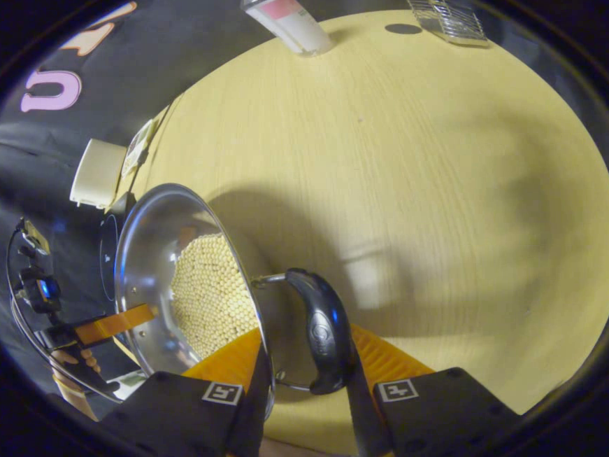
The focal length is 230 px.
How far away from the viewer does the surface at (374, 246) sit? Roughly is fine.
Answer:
16 cm
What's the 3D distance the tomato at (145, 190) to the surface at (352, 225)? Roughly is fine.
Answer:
Not in the image
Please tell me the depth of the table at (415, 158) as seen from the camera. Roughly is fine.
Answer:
15 cm
